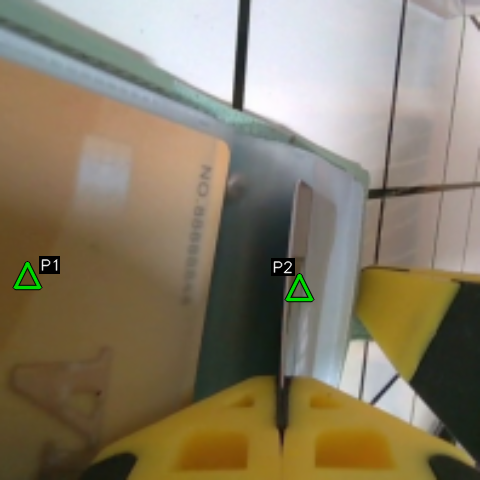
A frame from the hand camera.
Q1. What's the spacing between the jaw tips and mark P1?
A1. It's 5.5 cm.

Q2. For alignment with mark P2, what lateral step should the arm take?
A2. Looks like 0.5 cm right.

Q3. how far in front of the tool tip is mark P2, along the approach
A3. 3.2 cm or so.

